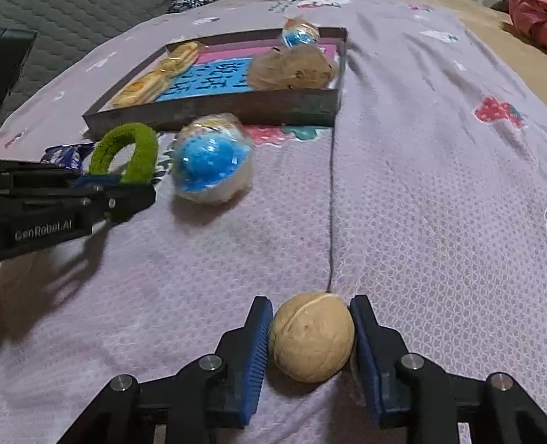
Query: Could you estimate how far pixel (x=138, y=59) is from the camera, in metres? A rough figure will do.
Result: About 0.49 m.
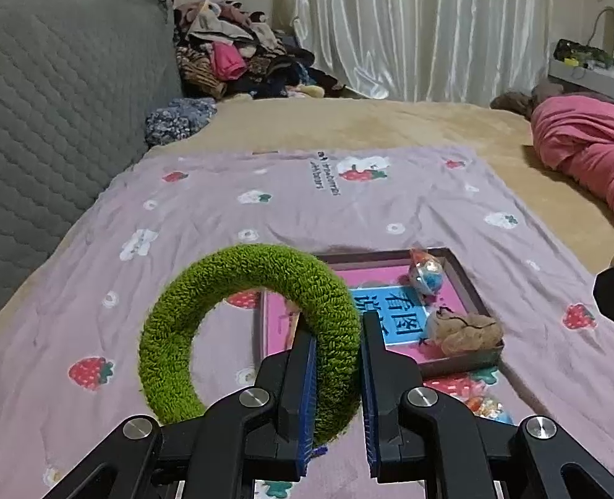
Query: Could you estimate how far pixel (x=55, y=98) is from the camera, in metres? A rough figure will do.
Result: About 0.73 m.
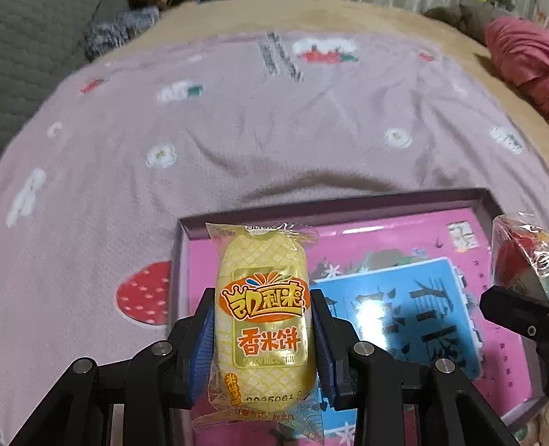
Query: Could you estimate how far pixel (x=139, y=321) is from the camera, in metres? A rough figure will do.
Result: About 0.19 m.
